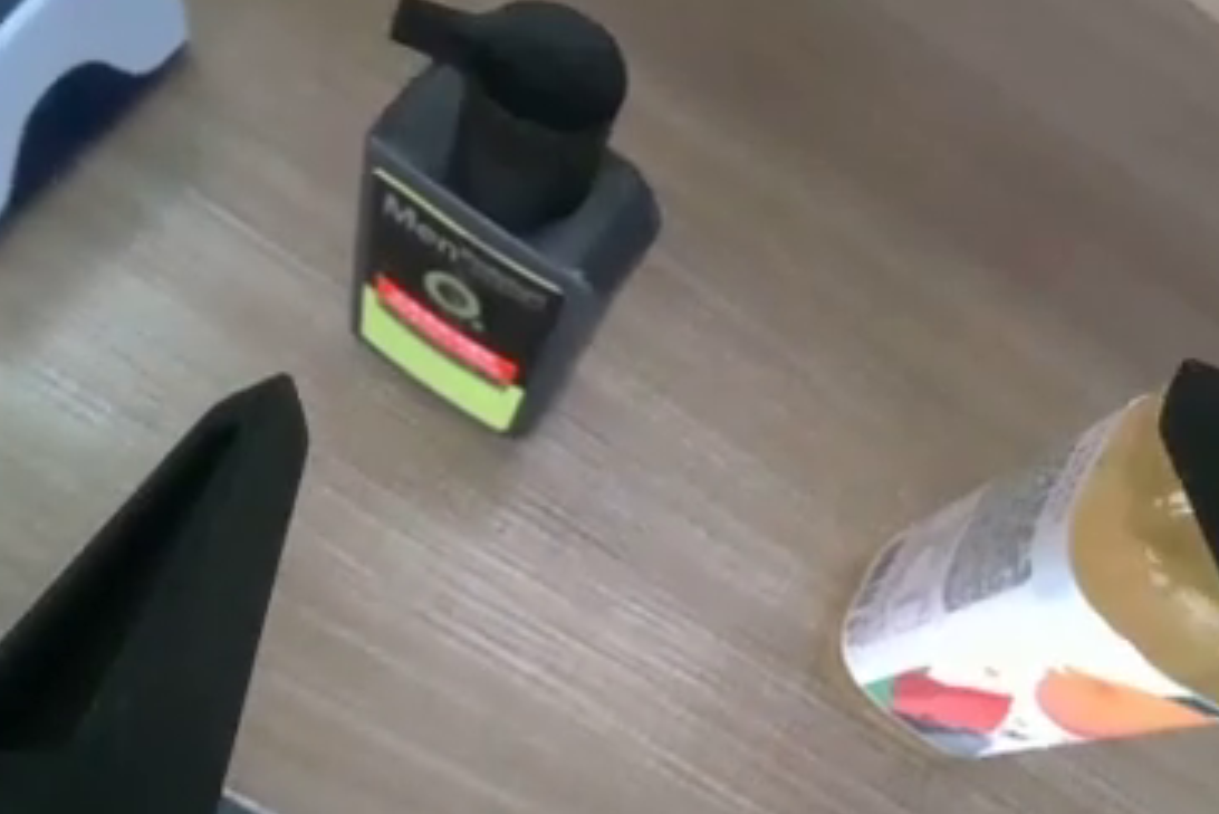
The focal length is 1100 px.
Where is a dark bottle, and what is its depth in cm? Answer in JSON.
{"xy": [507, 226], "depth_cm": 23.3}
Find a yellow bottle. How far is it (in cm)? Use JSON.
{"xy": [1043, 628], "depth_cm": 22.1}
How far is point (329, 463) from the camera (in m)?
0.308
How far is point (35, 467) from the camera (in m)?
0.287
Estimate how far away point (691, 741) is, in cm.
30.9
